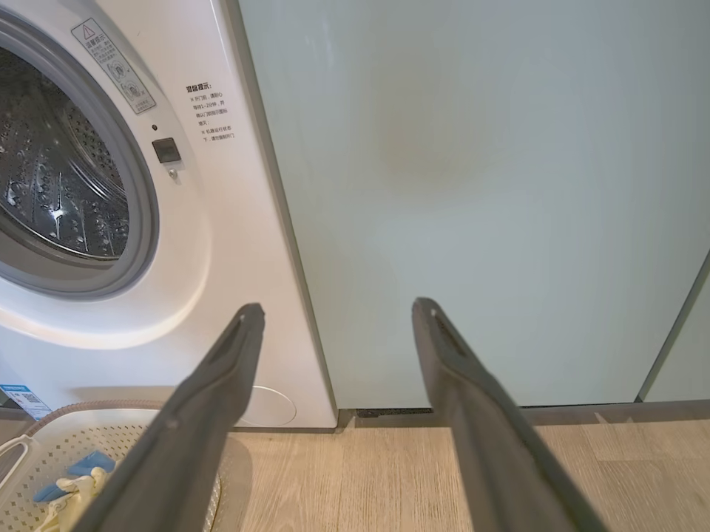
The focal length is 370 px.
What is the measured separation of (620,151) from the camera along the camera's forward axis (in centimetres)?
31.2

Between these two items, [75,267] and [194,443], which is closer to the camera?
[194,443]

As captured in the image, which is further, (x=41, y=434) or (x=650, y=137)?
(x=41, y=434)

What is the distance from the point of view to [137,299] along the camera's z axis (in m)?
0.46

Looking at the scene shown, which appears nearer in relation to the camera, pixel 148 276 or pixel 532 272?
pixel 532 272

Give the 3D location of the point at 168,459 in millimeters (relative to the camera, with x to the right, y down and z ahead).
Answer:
(-32, 33, 60)

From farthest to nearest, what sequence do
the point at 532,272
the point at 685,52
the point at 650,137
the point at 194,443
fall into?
1. the point at 532,272
2. the point at 650,137
3. the point at 685,52
4. the point at 194,443

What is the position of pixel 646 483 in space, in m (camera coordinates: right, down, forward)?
(0.395, 0.295, 0.487)

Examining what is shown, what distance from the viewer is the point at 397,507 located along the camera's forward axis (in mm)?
497

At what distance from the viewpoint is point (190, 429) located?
66mm

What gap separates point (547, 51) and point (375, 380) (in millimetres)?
406

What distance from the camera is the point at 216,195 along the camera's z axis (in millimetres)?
346

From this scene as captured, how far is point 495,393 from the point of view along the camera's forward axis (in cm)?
7.7

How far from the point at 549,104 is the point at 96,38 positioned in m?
0.38

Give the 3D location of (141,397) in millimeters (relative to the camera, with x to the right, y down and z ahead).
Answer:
(-339, 210, 559)

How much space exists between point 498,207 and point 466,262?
0.07 metres

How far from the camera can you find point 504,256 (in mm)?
374

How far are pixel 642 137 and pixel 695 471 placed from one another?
48.8cm

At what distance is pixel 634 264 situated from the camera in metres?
0.38

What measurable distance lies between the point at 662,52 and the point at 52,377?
2.759ft

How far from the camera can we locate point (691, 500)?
461 mm

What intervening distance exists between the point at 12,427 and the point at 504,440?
101.5 cm

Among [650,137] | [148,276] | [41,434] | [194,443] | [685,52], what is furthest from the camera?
[41,434]
